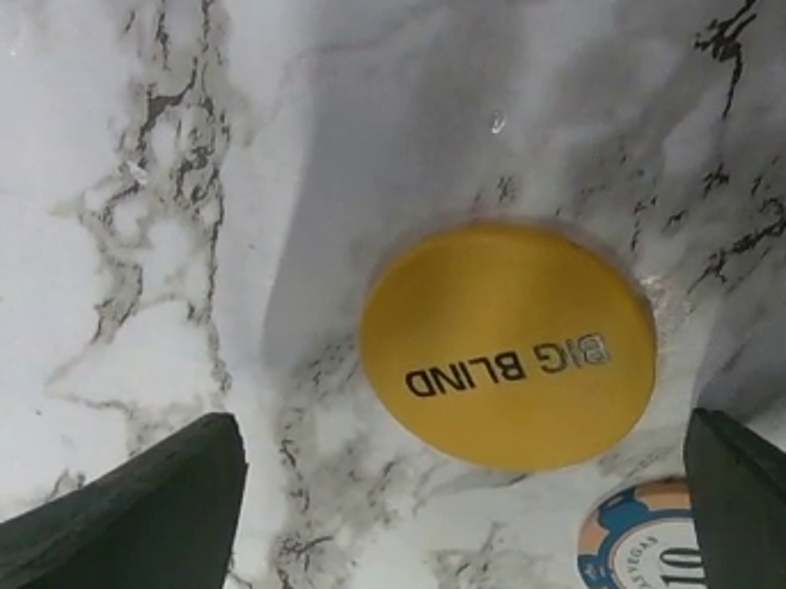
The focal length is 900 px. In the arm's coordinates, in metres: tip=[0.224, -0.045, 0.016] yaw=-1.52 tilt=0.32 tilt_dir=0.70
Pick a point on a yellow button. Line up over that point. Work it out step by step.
Yellow button: pixel (507, 342)
Going straight down, the gripper lands at: (468, 418)
Gap right in the image ≈ 0.007 m
Gap up in the image ≈ 0.017 m
Image right, in the arm's axes = (cos(yaw), sin(yaw)) = (cos(-1.52), sin(-1.52)) = (0.051, -0.999)
Image up, in the arm's axes = (-sin(yaw), cos(yaw)) = (0.999, 0.051)
Move = gap right × image right + gap up × image up = 0.007 × (0.051, -0.999) + 0.017 × (0.999, 0.051) = (0.017, -0.006) m
Goal = tip + move = (0.224, -0.045) + (0.017, -0.006) = (0.241, -0.051) m
Distance to move = √(0.017² + (-0.006)²) = 0.018 m
Lined up to begin with (within 0.02 m)? 0.018 < 0.02, so yes
